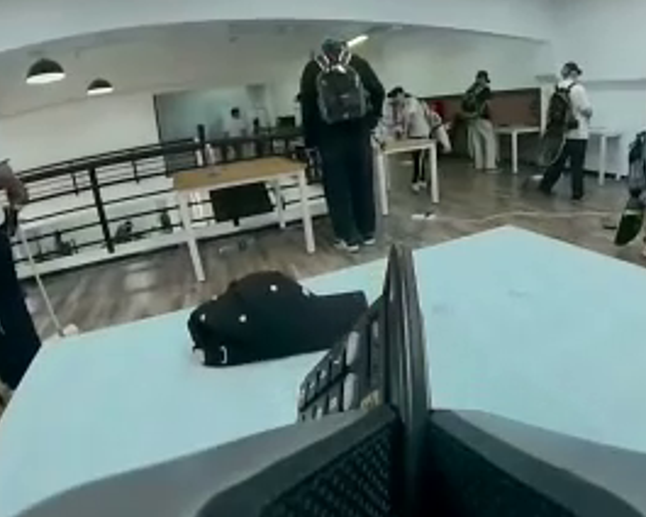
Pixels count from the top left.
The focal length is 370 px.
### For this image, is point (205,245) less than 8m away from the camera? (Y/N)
Y.

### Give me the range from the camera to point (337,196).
Somewhere near 2.88m.

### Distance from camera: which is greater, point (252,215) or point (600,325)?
Point (252,215).

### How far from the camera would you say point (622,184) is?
3.99m or so.

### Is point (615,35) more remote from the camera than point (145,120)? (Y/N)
N.

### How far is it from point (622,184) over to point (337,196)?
About 4.23m apart.

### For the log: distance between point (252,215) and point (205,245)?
They're about 0.64m apart.

